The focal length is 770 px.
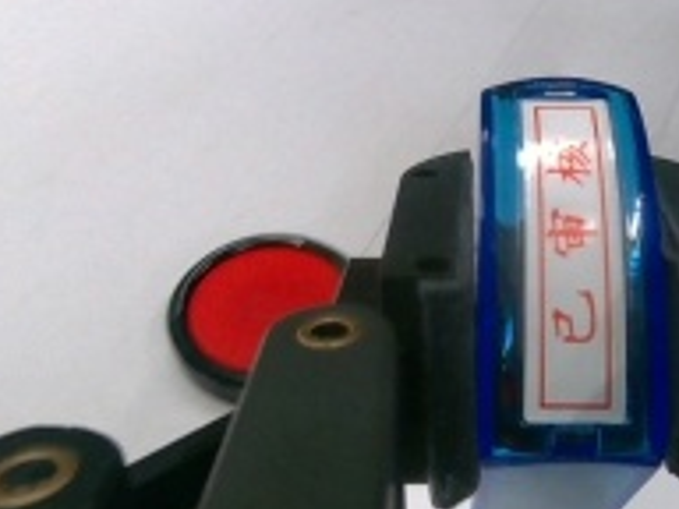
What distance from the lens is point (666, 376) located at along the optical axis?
8.8 centimetres

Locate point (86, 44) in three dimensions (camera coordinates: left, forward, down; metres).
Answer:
(0.117, 0.404, -0.100)

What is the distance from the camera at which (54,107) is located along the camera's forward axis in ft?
1.216

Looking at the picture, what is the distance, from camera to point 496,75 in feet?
1.271

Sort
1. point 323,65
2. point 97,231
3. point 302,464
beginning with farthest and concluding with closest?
point 323,65 > point 97,231 > point 302,464

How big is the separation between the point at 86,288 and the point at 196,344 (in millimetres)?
57

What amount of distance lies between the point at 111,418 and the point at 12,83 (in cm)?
19.1

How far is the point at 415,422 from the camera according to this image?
8.9 cm

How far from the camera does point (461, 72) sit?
0.389 meters

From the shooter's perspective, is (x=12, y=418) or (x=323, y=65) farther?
(x=323, y=65)

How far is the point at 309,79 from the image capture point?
38.4cm

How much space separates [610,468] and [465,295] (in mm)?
29

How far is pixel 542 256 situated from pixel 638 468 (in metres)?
0.029

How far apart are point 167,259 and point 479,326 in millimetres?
230

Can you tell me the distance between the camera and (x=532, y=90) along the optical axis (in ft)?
0.343

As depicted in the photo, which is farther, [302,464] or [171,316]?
[171,316]

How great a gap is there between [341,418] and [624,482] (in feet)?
0.156

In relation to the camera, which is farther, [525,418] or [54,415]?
[54,415]

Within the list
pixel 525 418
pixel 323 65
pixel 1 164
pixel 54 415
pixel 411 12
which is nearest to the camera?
pixel 525 418

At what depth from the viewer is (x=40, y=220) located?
1.062ft

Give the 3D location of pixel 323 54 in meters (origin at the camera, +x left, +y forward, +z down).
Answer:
(0.006, 0.399, -0.100)

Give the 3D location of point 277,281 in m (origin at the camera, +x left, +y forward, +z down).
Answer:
(0.020, 0.283, 0.010)

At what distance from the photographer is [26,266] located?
1.010ft
